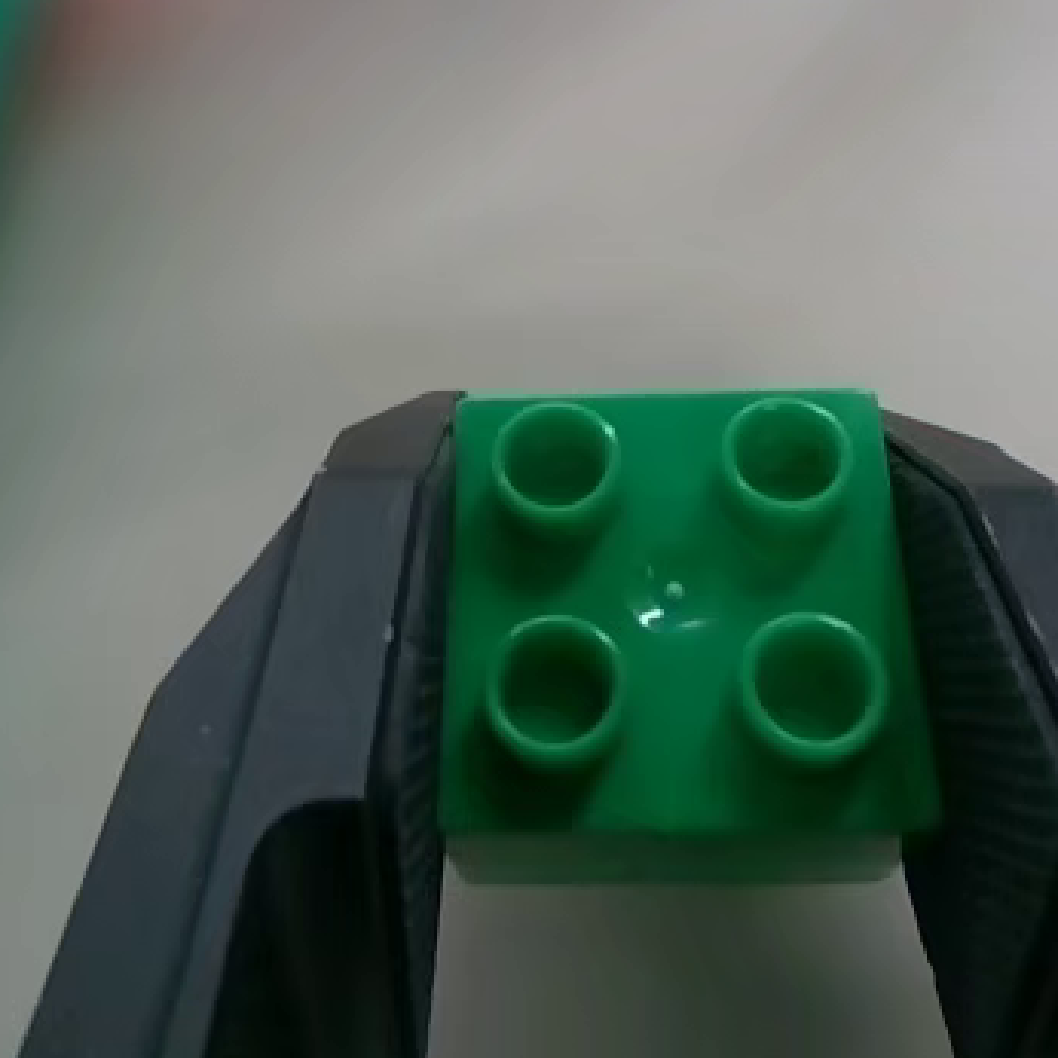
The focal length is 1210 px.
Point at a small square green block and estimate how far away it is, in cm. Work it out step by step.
Location: (680, 640)
Opposite edges: (688, 395), (688, 882)
Apparent size = 882 - 395 = 487 px
Real size ≈ 3.2 cm
Depth = focal length × real size / apparent size = 1210 × 3.2 / 487 = 8.0 cm
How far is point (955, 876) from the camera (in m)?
0.070
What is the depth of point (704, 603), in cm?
7.9
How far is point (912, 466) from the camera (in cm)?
8.1
